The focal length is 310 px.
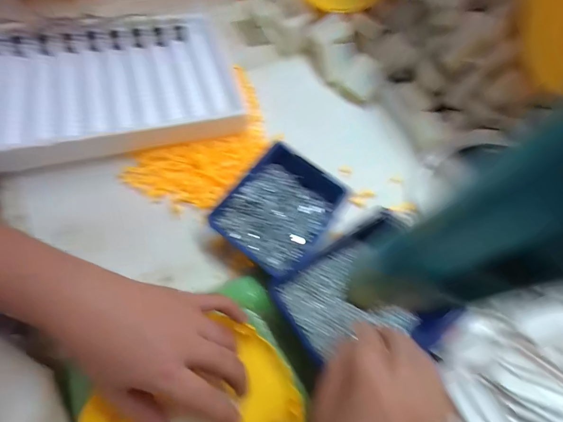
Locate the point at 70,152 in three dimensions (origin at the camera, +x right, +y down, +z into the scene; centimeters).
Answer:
(-25.9, -7.2, 38.6)

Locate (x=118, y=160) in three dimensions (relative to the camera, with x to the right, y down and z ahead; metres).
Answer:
(-0.214, -0.067, 0.412)

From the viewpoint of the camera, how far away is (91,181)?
400 mm

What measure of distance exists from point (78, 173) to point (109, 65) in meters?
0.243

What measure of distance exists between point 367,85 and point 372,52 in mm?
54

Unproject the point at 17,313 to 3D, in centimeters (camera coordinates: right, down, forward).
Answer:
(-21.1, 8.3, 25.1)

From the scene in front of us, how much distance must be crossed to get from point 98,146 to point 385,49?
0.463 meters

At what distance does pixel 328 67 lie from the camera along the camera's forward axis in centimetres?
52.8

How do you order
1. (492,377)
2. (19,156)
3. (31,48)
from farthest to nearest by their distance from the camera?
(31,48) → (19,156) → (492,377)

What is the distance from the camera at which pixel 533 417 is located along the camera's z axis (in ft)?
0.958

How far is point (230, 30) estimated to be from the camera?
60.2 cm

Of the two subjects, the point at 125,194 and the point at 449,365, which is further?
the point at 125,194

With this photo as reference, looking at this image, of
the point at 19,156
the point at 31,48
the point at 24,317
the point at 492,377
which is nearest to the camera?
the point at 24,317

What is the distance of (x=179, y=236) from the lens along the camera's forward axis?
396mm

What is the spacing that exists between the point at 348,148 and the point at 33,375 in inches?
22.92

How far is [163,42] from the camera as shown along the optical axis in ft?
1.717

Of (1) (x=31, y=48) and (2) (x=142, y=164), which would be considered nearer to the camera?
(2) (x=142, y=164)

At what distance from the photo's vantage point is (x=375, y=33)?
507 millimetres

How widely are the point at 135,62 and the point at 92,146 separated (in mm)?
239

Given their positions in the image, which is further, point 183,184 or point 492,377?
point 183,184

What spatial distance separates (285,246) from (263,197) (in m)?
0.068

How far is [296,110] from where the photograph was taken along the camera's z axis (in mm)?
578

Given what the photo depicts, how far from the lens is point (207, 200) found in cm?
40.9
